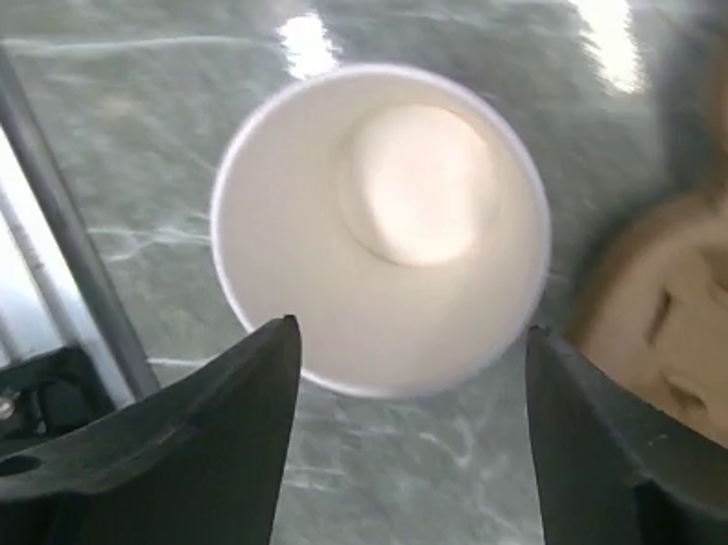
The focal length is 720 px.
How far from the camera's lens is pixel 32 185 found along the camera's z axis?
0.319m

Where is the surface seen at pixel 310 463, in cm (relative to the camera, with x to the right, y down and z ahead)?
(-2.3, 8.6, 33.3)

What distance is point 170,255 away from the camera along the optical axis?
12.48 inches

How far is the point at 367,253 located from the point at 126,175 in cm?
11.0

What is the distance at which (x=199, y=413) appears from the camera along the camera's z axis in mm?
97

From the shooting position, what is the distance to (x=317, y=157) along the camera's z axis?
24.5 centimetres

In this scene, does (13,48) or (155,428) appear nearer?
(155,428)

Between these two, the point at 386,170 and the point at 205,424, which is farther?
the point at 386,170

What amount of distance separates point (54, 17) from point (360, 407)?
20.3cm

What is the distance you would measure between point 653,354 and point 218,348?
0.183m

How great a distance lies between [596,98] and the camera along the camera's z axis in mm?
264

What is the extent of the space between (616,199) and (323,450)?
0.169 meters

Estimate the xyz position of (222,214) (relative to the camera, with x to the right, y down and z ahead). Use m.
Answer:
(-0.036, -0.015, 0.192)

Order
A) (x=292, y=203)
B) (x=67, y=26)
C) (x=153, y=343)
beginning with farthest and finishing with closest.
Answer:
(x=153, y=343)
(x=67, y=26)
(x=292, y=203)

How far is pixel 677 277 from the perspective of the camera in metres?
0.251

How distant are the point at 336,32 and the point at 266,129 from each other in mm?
104

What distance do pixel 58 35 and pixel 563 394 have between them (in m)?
0.269

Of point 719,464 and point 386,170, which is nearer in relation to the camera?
point 719,464

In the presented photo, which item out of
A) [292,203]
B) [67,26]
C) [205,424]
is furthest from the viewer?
[67,26]

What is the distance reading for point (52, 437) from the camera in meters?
0.337

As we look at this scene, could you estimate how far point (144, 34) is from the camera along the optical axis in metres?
0.292

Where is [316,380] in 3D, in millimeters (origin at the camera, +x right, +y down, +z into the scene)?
(-13, 29, 199)

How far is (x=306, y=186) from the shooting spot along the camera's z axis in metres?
0.240
